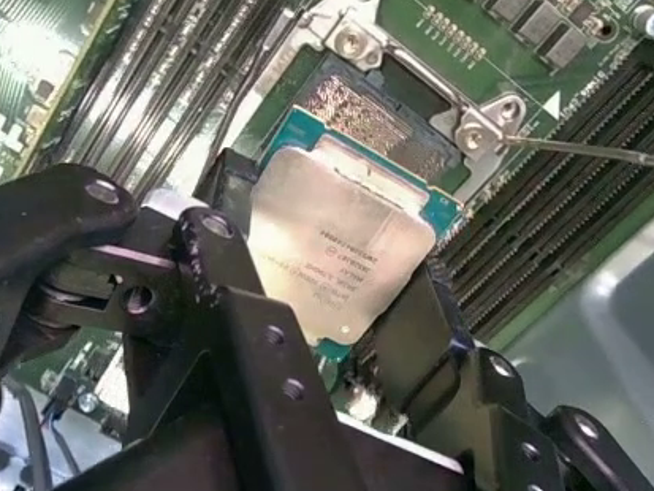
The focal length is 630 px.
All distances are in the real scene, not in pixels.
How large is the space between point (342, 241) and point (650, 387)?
10.4 cm

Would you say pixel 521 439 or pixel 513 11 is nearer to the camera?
pixel 521 439

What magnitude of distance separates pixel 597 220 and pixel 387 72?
0.283 ft

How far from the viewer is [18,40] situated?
18.1cm

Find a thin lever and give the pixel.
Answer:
(619, 156)

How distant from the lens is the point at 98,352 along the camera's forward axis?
9.22 inches

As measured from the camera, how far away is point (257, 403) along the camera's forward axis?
74 millimetres

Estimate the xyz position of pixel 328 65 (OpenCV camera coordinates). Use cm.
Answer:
(0.0, -5.2, 18.3)

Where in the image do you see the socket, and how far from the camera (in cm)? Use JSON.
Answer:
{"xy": [350, 102], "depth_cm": 18.8}

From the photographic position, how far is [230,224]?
0.12 meters

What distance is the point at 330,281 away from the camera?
0.15 m

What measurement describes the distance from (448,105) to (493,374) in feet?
0.32

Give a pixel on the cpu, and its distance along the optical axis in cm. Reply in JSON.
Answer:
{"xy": [353, 241], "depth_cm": 14.7}

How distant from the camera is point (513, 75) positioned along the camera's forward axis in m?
0.19

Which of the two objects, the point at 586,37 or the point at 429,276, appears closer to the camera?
the point at 429,276

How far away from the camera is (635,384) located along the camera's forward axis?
0.19m

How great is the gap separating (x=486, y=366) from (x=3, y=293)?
0.287 ft

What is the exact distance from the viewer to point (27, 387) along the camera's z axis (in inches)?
9.47

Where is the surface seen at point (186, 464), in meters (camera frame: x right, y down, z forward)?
(-0.016, 0.025, 0.070)

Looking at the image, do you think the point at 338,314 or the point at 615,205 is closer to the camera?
the point at 338,314
